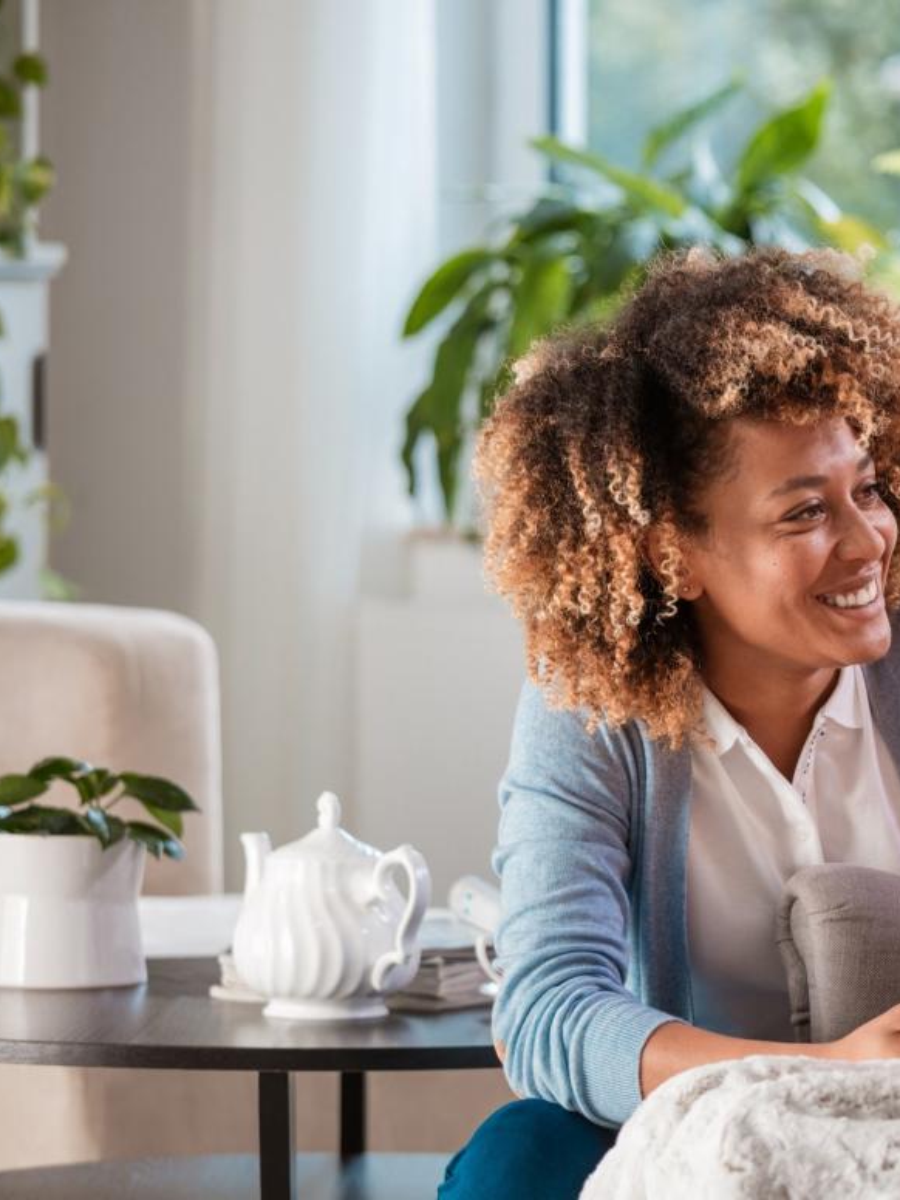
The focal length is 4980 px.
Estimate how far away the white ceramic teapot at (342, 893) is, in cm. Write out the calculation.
Edge pixels: (329, 791), (329, 1021)
Real size ≈ 18.0 cm
Size in the image = 1021 − 791 = 230 px
Depth = focal length × real size ÷ size in the image = 4980 × 18.0 ÷ 230 = 389.7 cm
